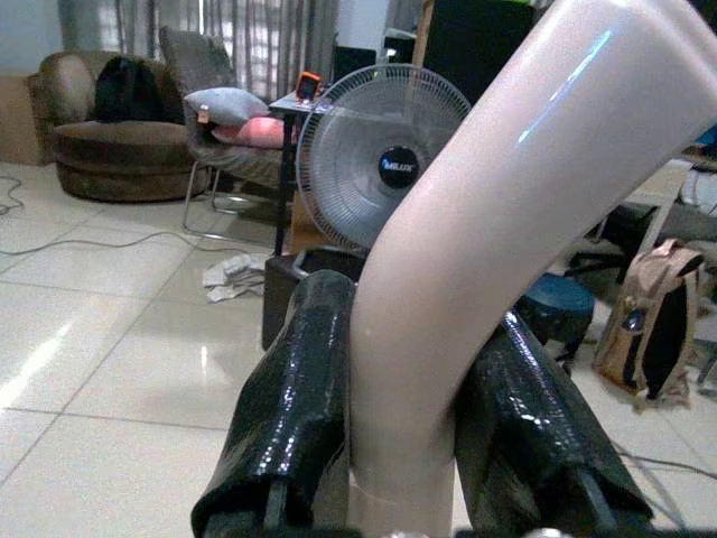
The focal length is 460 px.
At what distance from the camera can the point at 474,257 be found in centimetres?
6.2

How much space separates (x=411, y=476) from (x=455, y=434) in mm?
11

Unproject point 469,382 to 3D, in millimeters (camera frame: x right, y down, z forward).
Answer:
(16, 17, 67)

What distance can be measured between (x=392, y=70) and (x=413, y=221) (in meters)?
0.995

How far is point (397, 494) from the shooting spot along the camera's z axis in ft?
0.261

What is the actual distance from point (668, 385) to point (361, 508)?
60.61 inches

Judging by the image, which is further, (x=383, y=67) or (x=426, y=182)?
(x=383, y=67)

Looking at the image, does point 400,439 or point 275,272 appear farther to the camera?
point 275,272

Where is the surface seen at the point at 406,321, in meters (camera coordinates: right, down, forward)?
(0.007, 0.008, 0.064)

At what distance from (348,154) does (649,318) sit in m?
0.968

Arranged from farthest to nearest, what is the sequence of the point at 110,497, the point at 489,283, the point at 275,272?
the point at 275,272 > the point at 110,497 > the point at 489,283

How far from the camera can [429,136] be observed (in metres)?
1.010

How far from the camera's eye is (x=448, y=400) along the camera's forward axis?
0.226 ft

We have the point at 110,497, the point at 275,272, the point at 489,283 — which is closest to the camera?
the point at 489,283

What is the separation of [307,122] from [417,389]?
94.2 cm

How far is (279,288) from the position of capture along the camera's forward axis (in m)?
1.163

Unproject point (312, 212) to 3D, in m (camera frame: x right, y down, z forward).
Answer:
(-0.102, -0.116, 1.014)

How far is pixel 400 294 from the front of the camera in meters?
0.065

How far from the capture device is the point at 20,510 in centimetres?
81.6

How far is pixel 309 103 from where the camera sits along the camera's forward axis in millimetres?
1257

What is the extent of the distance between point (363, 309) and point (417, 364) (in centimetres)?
1.2

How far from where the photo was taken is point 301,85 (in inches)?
52.05

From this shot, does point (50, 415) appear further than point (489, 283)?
Yes
